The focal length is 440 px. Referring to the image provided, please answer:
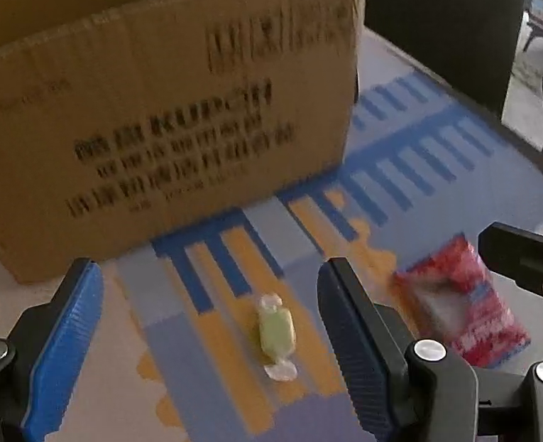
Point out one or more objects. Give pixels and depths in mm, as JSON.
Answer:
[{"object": "red snack packet", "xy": [464, 304], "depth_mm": 223}, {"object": "pale green wrapped candy", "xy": [276, 336], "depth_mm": 220}, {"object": "open cardboard box", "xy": [138, 105], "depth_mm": 183}]

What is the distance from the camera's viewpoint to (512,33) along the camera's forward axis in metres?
0.567

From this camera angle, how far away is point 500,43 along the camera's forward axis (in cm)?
59.0

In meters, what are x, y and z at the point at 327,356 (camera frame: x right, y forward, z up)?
(0.031, 0.224, -0.072)

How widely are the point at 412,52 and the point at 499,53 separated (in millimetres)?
169

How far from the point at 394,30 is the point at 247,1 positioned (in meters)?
0.647

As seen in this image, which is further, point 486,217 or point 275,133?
point 486,217

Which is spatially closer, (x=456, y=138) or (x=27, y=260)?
(x=27, y=260)

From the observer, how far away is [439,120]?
1.111 ft

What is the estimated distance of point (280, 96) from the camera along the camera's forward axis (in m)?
0.223

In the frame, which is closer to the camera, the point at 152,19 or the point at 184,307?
the point at 152,19

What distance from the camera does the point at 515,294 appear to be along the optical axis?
0.788ft

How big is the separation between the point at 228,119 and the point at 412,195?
0.473 ft

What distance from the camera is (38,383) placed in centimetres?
7.0

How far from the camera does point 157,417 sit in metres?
0.200

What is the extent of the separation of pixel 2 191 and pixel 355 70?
7.87 inches

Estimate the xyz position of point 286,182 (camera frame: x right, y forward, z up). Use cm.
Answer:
(1.0, 28.4, 2.5)

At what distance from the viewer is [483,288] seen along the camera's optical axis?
0.227 metres
